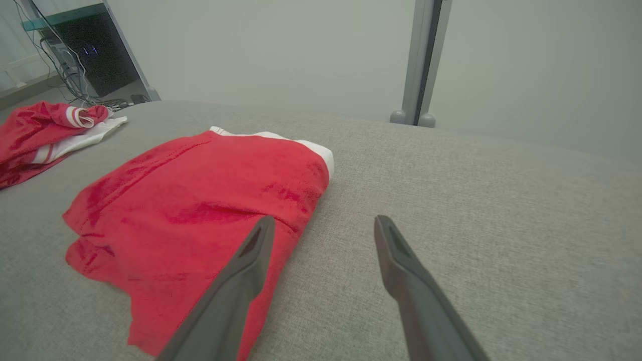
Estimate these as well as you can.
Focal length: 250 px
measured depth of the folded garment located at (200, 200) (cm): 16.5
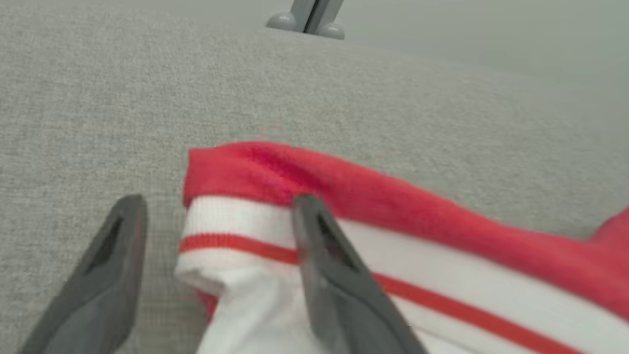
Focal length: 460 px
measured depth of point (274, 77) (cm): 23.4
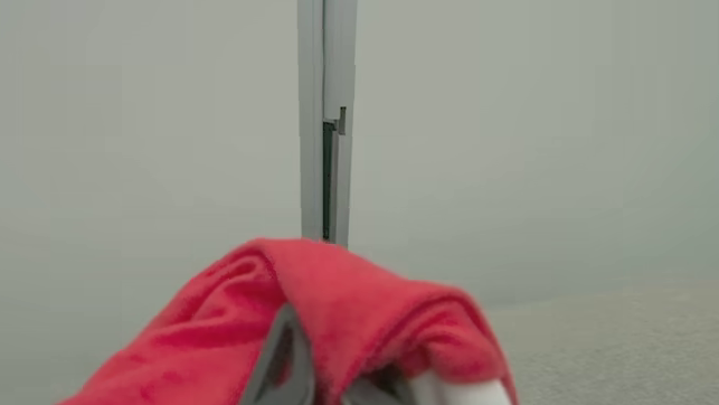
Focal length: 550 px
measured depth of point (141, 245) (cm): 66.7
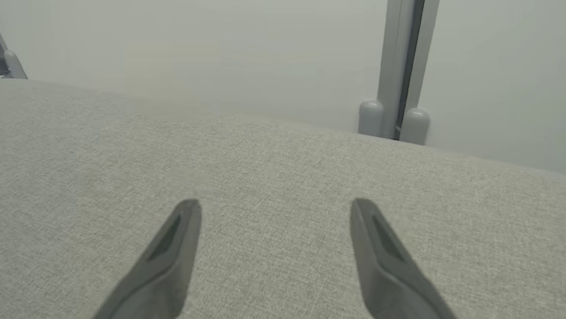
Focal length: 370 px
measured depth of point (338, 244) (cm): 20.5
